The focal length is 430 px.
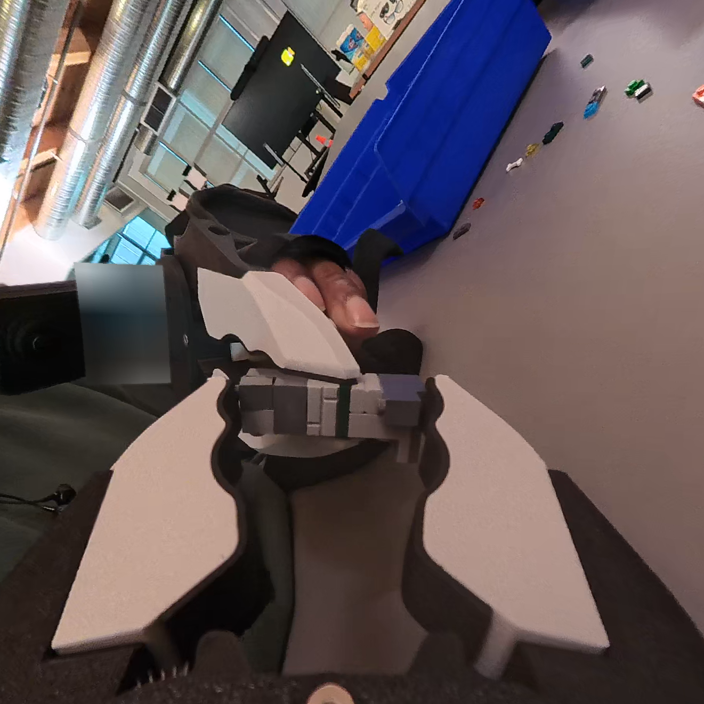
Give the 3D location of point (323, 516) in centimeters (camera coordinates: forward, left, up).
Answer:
(29.3, 2.2, -12.0)

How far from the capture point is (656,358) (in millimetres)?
181

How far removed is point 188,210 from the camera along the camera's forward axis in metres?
1.40

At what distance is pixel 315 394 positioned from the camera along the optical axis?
0.411ft

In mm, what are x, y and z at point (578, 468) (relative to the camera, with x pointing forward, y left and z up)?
(173, -91, -49)

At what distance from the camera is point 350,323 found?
0.531 ft

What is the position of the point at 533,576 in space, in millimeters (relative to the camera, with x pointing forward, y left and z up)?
(66, -29, -36)

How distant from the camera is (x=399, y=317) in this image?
15.85 inches

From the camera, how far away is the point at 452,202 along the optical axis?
428 mm

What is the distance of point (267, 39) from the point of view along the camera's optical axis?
202.85 inches

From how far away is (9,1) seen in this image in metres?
3.04

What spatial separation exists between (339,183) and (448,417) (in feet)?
1.80

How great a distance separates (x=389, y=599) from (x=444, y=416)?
142 millimetres

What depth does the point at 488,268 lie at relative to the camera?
33.2 centimetres
